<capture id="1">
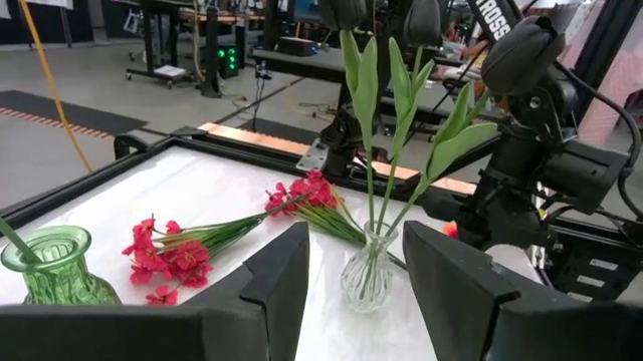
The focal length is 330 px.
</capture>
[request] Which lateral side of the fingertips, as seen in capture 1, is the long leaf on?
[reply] Right.
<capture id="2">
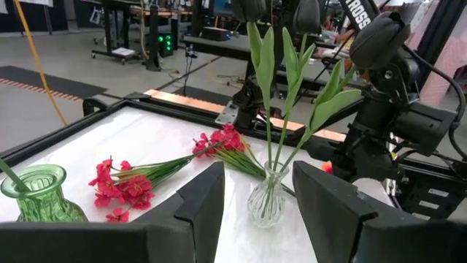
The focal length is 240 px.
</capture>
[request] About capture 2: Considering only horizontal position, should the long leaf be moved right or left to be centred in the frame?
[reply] Left.
